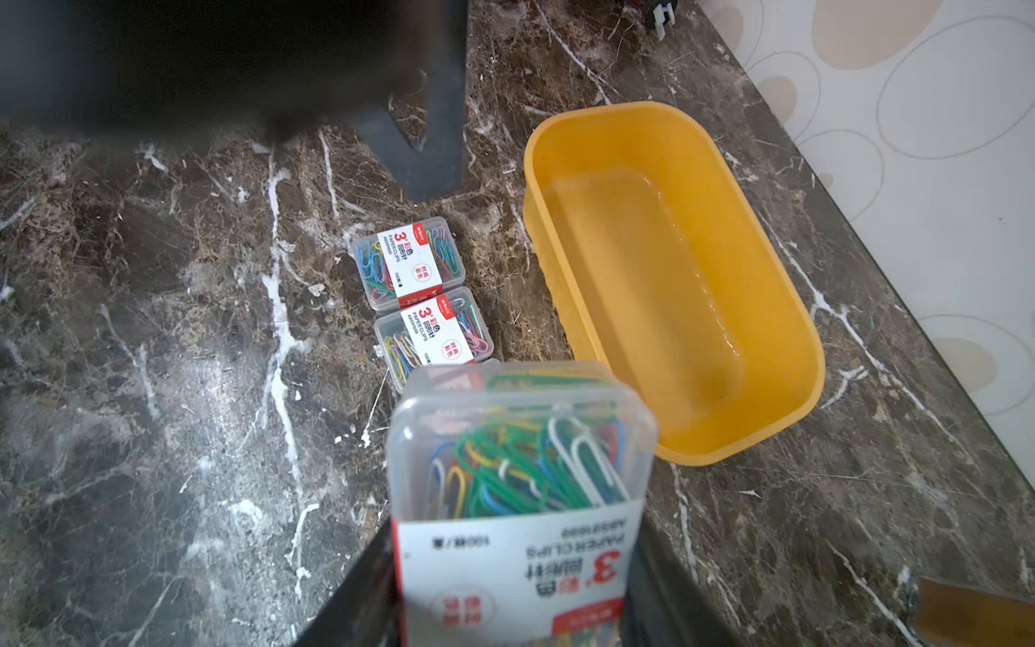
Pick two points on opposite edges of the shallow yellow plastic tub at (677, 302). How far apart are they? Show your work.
Real span: about 24.3 cm
Opposite edges: (573, 111), (749, 446)
Span in the image = sqrt((749 - 573)^2 + (446 - 111)^2) = 378 px
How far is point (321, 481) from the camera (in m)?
0.228
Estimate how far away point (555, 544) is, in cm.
6.9
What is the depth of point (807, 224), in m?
0.377
